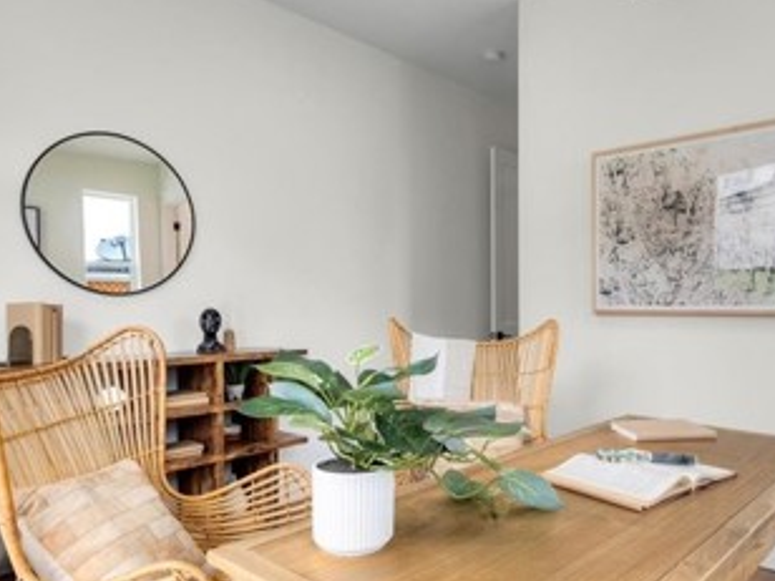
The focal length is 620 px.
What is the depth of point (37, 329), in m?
2.32
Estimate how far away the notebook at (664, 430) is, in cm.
190.5
